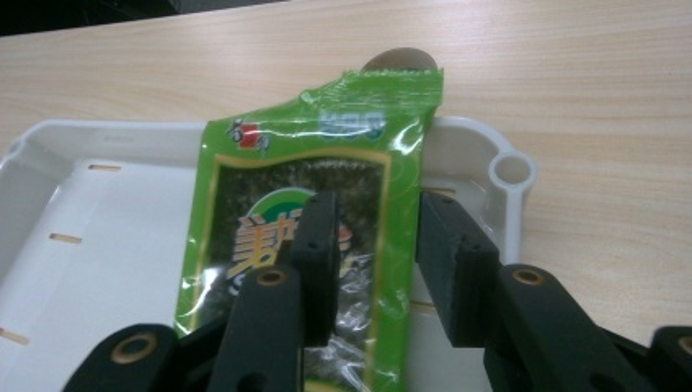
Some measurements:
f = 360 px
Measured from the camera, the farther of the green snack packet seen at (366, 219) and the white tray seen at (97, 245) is the white tray.
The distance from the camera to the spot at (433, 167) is 17.4cm.
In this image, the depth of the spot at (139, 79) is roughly 29.7cm.
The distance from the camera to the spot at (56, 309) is 21.8cm.
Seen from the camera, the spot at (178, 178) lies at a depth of 22.9cm.
